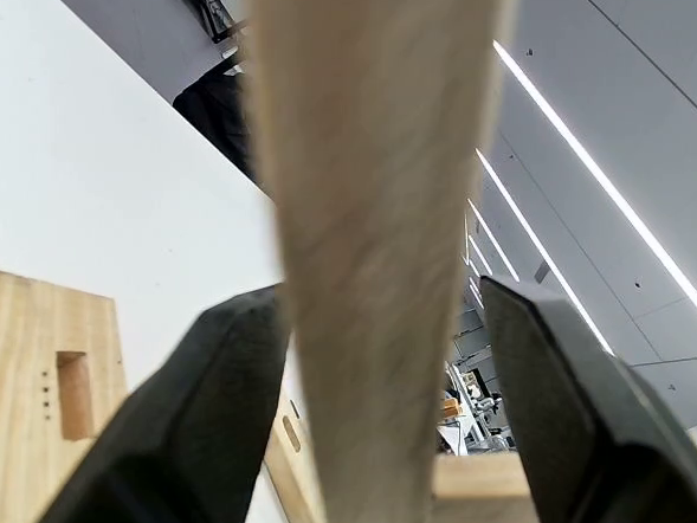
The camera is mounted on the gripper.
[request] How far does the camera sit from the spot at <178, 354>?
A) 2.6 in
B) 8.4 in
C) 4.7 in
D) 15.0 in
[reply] A)
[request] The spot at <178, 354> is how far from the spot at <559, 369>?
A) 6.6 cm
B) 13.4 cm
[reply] A)
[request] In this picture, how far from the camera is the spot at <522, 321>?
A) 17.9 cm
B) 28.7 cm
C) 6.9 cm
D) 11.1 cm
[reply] C)
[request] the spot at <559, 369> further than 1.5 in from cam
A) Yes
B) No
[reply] A)
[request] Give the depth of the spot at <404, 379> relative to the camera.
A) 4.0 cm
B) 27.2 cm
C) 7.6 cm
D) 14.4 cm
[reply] C)
